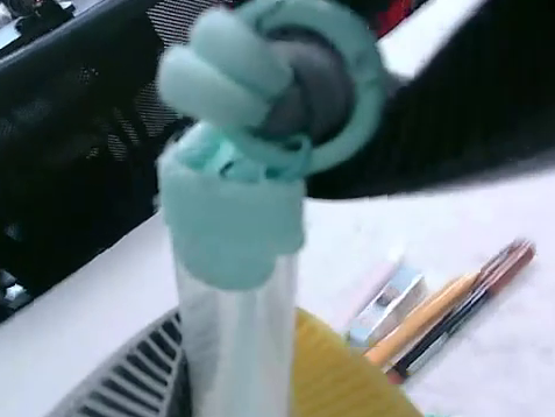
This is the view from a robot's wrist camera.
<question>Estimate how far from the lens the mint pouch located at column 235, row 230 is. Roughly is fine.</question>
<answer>3 inches</answer>
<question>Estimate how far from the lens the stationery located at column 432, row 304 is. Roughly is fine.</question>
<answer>13 inches</answer>
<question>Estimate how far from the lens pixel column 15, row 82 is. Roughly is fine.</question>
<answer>19 inches</answer>
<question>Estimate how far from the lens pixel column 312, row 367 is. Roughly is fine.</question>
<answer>4 inches</answer>
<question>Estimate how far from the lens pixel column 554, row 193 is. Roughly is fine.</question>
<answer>15 inches</answer>
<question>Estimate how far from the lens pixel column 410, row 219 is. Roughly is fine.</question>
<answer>16 inches</answer>
